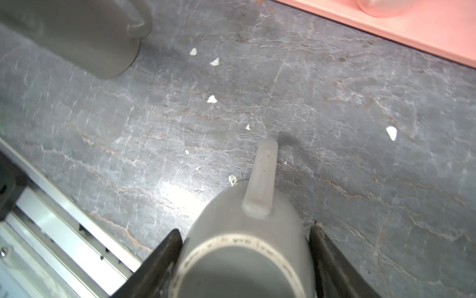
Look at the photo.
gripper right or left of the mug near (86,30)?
right
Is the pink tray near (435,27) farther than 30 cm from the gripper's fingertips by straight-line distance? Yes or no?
no
